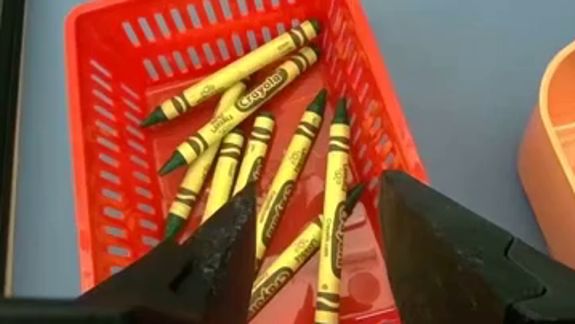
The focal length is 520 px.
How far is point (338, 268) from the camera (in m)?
0.201
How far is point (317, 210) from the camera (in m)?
0.220
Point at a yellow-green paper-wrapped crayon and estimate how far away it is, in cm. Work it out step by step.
Location: (301, 60)
Edge pixels: (159, 174), (316, 49)
Size in pixels = √((316 - 159)² + (174 - 49)²) = 201 px
Actual size ≈ 9.0 cm
Distance from the camera = focal length × actual size / size in pixels = 520 × 9.0 / 201 = 23.3 cm
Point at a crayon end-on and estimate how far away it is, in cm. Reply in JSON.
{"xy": [154, 117], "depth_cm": 23.8}
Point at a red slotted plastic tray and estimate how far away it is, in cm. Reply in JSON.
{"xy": [151, 36], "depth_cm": 24.4}
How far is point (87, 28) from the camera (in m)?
0.216
